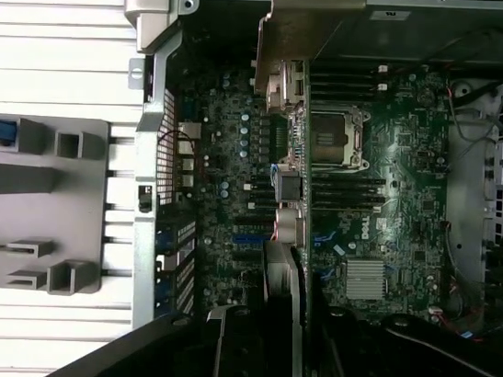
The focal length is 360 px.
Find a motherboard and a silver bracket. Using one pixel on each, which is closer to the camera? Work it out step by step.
Motherboard: at (371, 127), depth: about 41.4 cm
Silver bracket: at (311, 3), depth: about 10.0 cm
Compare the depths: 10.0 < 41.4
Closer: silver bracket
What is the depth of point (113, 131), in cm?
43.3
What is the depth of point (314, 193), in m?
0.410
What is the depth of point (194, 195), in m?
0.409
